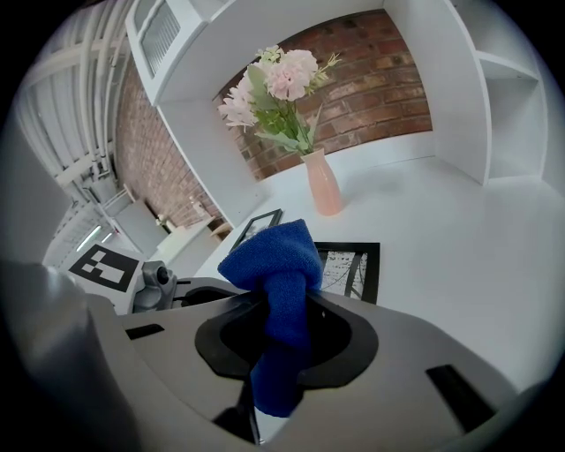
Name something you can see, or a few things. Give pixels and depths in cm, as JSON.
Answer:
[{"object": "bunched blue cloth", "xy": [281, 277], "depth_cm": 8.6}]

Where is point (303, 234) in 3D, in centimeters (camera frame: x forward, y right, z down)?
(10.3, 1.2, 0.8)

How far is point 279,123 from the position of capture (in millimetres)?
163

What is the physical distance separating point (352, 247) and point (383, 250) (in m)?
0.043

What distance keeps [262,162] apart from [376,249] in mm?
595

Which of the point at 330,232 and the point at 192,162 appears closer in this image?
the point at 330,232

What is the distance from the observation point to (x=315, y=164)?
22.3 centimetres

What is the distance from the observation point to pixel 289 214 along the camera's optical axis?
1.184 ft

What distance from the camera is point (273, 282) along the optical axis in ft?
0.278

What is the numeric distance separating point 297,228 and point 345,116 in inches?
19.73

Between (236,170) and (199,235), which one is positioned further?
(199,235)

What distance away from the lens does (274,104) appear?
131mm

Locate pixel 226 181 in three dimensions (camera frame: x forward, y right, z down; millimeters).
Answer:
(443, -220, -154)

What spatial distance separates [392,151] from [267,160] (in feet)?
1.617

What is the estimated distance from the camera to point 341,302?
73mm

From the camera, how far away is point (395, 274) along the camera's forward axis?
121 mm

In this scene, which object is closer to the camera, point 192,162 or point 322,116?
point 192,162

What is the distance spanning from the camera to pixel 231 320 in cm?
5.6
